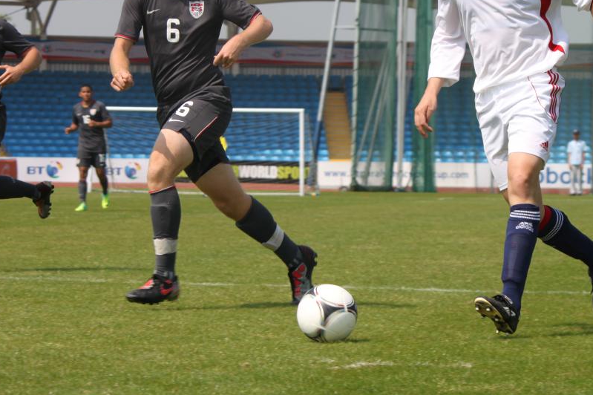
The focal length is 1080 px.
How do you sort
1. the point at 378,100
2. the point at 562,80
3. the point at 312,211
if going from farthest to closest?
the point at 378,100
the point at 312,211
the point at 562,80

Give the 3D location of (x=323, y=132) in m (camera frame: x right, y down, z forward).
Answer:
(0.99, -2.40, 39.81)

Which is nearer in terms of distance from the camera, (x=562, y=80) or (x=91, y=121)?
(x=562, y=80)

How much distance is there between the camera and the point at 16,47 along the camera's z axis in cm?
783

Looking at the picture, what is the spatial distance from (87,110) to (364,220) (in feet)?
18.4

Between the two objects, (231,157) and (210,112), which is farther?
(231,157)

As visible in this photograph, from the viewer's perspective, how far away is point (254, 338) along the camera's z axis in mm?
4618

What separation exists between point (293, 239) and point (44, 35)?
33.1 m

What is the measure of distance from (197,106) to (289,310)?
3.76ft

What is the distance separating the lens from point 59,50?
42000 mm

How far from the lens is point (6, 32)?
7.73m

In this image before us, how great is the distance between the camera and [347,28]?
79.3ft

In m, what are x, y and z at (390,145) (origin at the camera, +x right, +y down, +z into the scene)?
(2.20, -1.21, 25.31)

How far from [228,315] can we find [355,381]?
1.68 meters

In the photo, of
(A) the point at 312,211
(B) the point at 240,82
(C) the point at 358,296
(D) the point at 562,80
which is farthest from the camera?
(B) the point at 240,82

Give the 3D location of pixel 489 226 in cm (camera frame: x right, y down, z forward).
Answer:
(219, 33, 1215)

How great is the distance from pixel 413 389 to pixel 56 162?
30.4 meters

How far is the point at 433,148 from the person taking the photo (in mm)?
26318

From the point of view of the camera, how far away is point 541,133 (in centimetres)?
469

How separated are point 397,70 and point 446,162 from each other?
15.4 ft

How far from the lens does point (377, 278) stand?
6967 millimetres

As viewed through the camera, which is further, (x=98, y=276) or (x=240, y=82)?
(x=240, y=82)

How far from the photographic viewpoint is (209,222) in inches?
510
